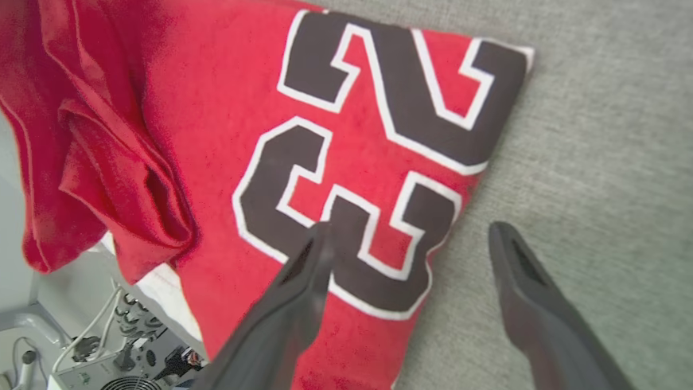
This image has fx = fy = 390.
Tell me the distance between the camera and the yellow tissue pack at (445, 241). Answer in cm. I don't see a yellow tissue pack.
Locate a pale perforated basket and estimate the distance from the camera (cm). I'd need a view that shows the pale perforated basket, and this one doesn't.
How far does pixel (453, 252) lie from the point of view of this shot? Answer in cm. Maybe 13.0 cm.
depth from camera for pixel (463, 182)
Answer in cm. 11.2 cm from the camera.
